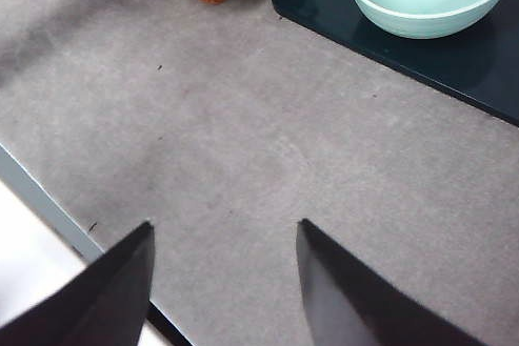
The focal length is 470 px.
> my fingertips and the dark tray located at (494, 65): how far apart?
The dark tray located at (494, 65) is 12.1 inches away.
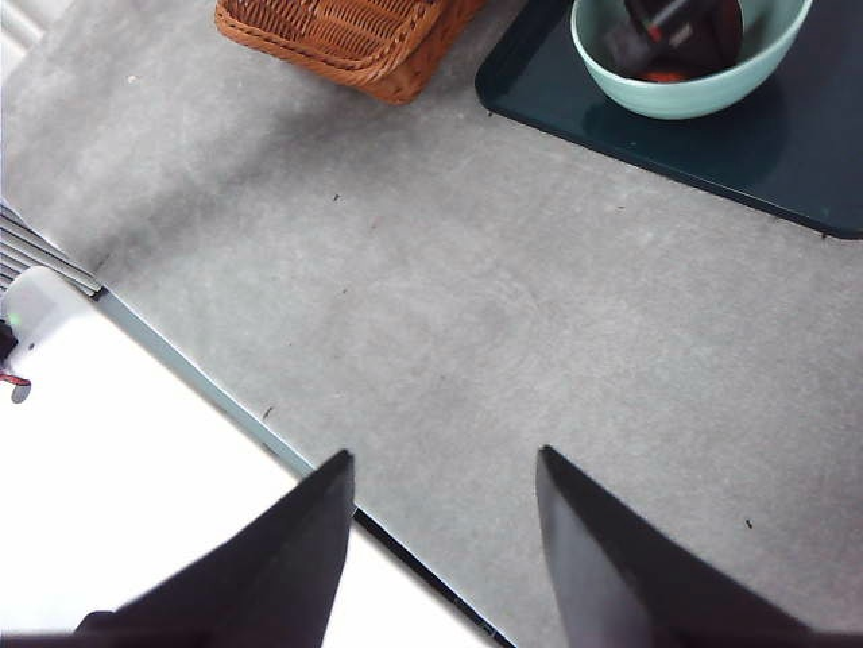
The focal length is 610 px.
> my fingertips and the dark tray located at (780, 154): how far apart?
The dark tray located at (780, 154) is 11.7 inches away.
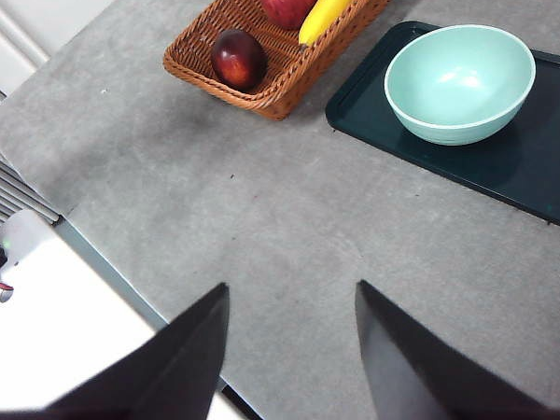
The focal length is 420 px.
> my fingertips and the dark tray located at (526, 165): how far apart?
The dark tray located at (526, 165) is 12.2 inches away.
